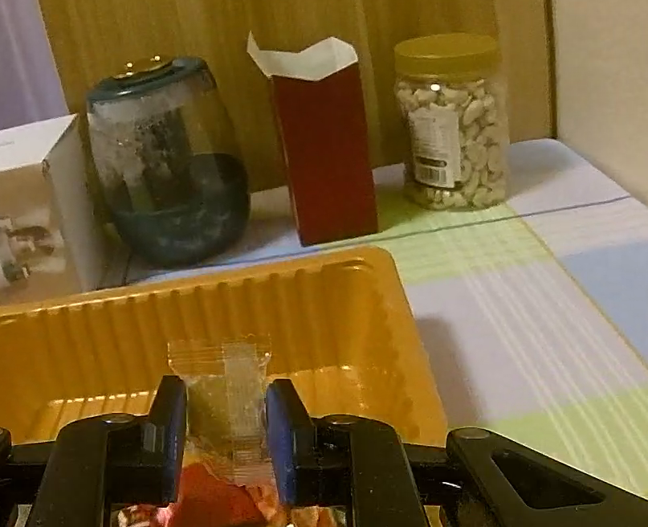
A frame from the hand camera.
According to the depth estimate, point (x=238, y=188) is 504 millimetres from the camera.
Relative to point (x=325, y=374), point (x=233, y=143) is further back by 129 millimetres.
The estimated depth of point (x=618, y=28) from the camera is 463 millimetres.
